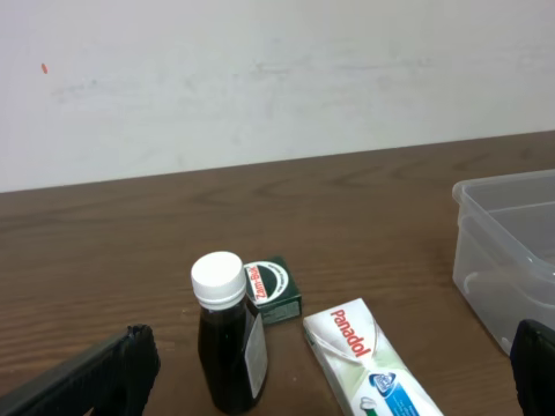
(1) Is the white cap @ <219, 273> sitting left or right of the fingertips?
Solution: left
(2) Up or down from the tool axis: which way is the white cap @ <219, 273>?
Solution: down
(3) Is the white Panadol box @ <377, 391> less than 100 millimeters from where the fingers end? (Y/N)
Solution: N
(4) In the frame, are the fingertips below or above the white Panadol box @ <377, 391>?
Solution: above
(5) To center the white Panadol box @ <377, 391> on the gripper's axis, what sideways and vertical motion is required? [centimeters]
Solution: 3 right / 13 down
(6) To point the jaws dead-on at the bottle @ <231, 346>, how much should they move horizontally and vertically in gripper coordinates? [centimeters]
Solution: 5 left / 10 down
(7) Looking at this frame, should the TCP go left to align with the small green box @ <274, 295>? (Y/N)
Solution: Y
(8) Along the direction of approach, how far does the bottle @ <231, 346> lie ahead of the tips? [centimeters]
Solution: 9
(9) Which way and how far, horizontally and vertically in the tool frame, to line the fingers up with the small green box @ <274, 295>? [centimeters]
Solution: 4 left / 13 down
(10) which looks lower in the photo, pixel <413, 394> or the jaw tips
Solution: pixel <413, 394>
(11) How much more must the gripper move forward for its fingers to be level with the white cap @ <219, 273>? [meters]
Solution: 0.10
